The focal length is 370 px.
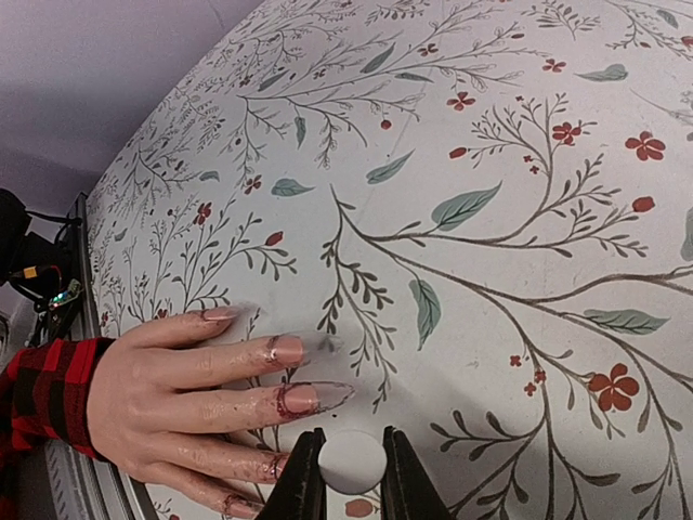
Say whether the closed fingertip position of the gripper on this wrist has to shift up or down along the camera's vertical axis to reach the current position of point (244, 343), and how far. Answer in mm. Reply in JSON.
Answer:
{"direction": "up", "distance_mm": 19}

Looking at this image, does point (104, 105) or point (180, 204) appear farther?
point (104, 105)

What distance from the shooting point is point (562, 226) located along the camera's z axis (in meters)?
0.118

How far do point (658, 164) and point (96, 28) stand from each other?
0.656m

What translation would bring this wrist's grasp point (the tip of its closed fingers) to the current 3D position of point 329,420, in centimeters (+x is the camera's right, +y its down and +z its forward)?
(-0.8, 0.8, 3.5)

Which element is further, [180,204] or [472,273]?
[180,204]

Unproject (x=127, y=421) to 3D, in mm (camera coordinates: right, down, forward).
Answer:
(-104, 77, 140)

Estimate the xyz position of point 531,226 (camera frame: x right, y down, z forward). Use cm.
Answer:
(6.7, -1.1, 12.4)

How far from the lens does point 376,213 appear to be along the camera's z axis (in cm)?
16.4

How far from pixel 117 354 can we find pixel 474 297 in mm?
176

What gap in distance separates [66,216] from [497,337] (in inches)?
25.96

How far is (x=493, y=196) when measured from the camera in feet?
0.452

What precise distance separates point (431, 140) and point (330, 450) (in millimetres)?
141

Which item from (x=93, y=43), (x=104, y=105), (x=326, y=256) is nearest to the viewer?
(x=326, y=256)

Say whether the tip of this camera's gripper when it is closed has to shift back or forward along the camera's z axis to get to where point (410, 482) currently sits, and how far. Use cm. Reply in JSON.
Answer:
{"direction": "back", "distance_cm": 2.7}

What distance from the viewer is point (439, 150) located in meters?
0.162

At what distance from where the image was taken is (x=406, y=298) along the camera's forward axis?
5.39 inches

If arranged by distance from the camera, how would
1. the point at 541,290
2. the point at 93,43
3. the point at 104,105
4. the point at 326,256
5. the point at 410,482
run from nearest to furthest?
the point at 410,482, the point at 541,290, the point at 326,256, the point at 93,43, the point at 104,105

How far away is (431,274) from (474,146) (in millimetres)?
63

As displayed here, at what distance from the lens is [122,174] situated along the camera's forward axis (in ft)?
1.301

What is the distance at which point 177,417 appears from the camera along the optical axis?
0.133 meters

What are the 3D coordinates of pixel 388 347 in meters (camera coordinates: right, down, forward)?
(0.015, 0.032, 0.131)

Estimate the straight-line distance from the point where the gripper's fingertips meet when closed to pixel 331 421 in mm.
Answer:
36

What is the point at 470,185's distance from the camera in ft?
0.478

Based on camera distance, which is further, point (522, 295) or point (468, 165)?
point (468, 165)

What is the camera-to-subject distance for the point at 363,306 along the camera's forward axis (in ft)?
0.475

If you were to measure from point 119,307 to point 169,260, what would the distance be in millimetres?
66
